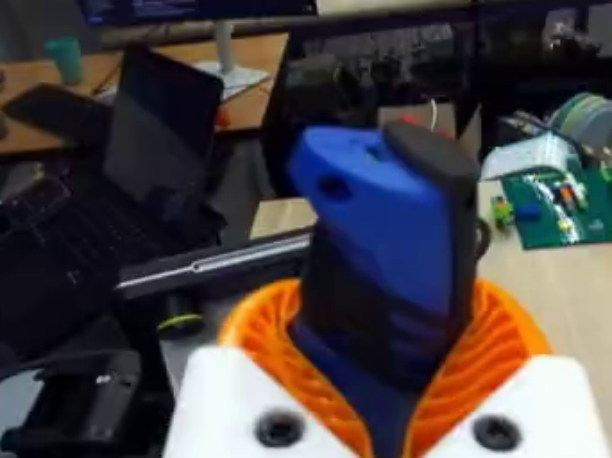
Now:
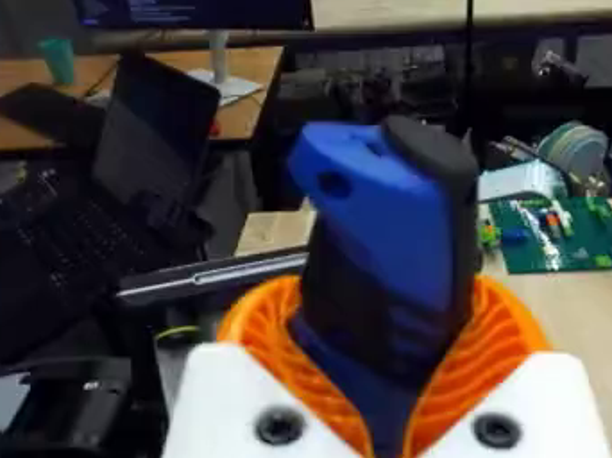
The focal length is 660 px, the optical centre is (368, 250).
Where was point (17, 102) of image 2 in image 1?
[27, 104]
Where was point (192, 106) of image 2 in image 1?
[199, 99]
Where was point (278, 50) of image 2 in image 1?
[283, 38]
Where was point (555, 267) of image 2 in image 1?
[571, 240]
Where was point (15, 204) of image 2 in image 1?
[30, 205]
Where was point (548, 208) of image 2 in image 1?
[562, 181]
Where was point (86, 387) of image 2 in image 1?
[99, 381]
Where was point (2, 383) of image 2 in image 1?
[17, 381]
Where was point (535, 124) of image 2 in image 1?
[547, 97]
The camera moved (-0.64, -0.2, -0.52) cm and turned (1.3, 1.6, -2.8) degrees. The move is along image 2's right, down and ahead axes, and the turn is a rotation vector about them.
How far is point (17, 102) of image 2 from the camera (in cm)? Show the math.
Match in image 1: (27, 104)
Lens distortion: small
Without the rotation = (27, 104) rotated by (-1.3, -1.6, 2.8) degrees = (12, 101)
Shift in x = 12 - 17 = -5 px, too small to triangulate
Depth ≈ 159.6 cm
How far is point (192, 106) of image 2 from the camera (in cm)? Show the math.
Match in image 1: (199, 99)
Lens distortion: small
Without the rotation = (199, 99) rotated by (-1.3, -1.6, 2.8) degrees = (187, 105)
Shift in x = 187 - 192 = -5 px, too small to triangulate
Depth ≈ 81.7 cm
